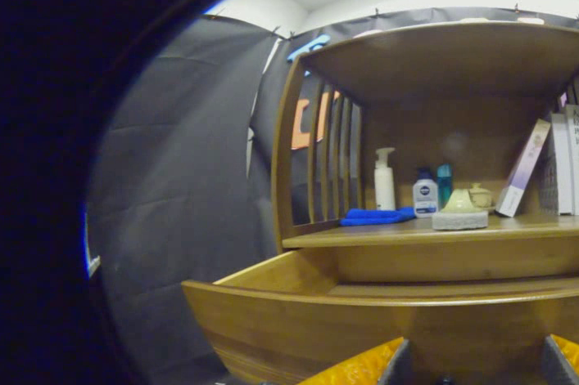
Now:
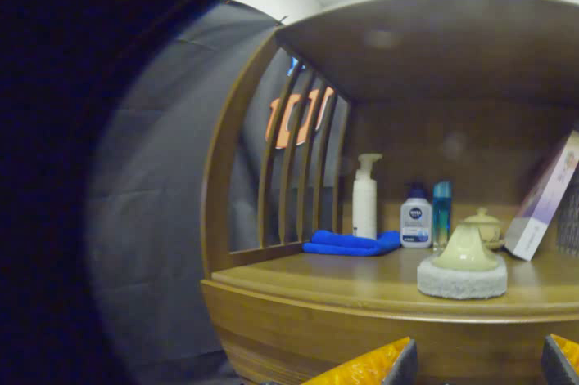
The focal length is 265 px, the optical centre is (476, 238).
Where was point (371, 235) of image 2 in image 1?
[392, 208]
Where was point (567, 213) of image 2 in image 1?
[543, 182]
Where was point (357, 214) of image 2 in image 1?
[379, 195]
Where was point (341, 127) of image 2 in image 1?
[357, 128]
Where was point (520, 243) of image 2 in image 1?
[504, 205]
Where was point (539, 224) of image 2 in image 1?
[517, 190]
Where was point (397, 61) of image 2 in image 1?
[398, 75]
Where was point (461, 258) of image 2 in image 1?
[459, 207]
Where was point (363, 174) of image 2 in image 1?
[381, 164]
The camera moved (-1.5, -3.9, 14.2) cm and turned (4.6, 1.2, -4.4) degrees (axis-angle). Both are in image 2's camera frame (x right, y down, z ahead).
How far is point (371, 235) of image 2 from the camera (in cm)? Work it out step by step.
Same point in image 1: (392, 208)
Lens distortion: too large to triangulate
Estimated depth ≈ 44.4 cm
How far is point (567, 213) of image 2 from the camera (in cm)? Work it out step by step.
Same point in image 1: (543, 182)
Lens distortion: too large to triangulate
Estimated depth ≈ 48.1 cm
